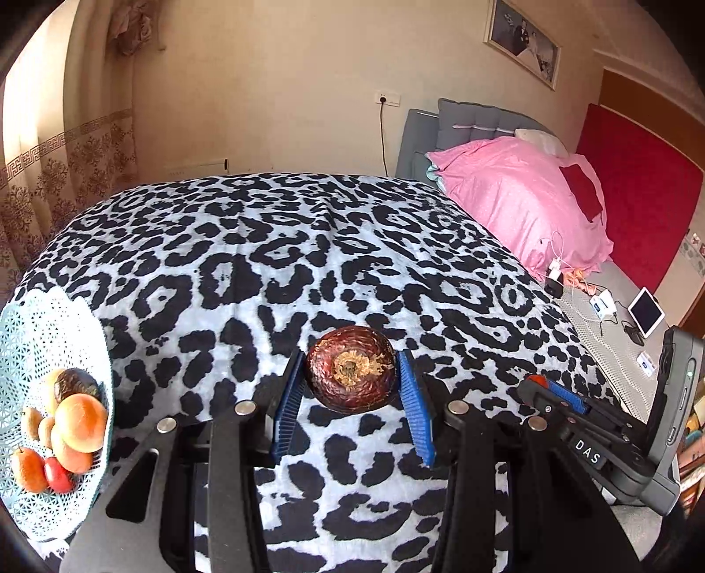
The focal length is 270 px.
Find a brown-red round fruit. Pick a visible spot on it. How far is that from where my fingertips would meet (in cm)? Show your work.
Where the fingertips would meet: at (349, 360), depth ≈ 13.1 cm
Brown-red round fruit: at (351, 370), depth ≈ 10.8 cm
Ahead = object depth - fingertip depth = 10.8 - 13.1 = -2.3 cm
Right of the fingertips ≈ 0.1 cm
Down from the fingertips ≈ -0.1 cm
Straight-line distance = √(ahead² + right² + down²) = √((-2.3)² + 0.1² + (-0.1)²) = 2.3 cm
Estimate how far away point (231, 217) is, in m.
0.34
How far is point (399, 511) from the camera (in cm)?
13.4
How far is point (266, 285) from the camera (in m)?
0.26
